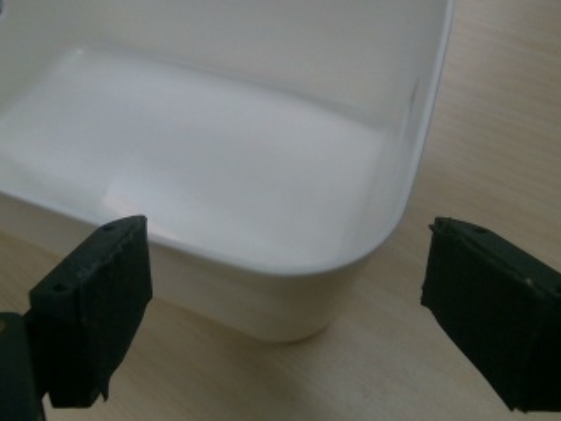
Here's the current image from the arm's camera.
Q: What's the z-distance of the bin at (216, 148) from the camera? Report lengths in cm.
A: That's 24.9 cm.
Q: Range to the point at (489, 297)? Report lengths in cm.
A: 7.5 cm.
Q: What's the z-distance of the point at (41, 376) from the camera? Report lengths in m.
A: 0.062 m, roughly.
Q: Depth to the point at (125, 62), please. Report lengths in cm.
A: 29.4 cm, roughly.
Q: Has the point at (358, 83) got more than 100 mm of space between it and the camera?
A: Yep
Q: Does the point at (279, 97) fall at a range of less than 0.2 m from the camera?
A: Nope
